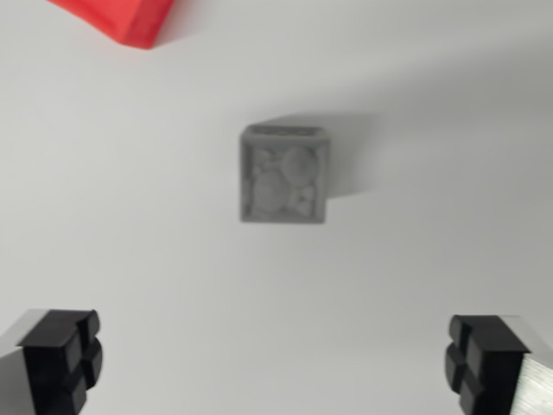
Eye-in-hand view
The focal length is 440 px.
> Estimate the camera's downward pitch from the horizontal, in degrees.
74°
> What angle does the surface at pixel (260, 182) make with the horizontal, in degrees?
10°
